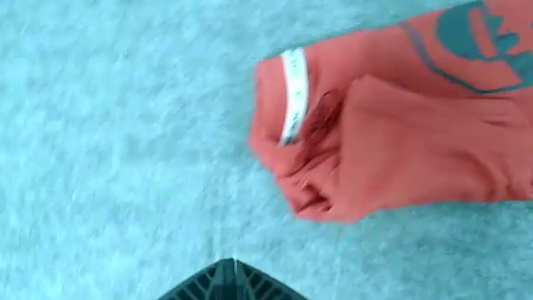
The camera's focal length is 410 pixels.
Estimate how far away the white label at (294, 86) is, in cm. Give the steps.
Real span ≈ 5.0 cm
Endpoints: (293, 139), (295, 49)
Span in the image = √((295 − 293)² + (139 − 49)²) = 90 px
Distance from the camera = focal length × real span / span in the image = 410 × 5.0 / 90 = 22.8 cm
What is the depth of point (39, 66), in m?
0.281
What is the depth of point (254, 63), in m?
0.267
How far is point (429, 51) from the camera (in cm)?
24.1
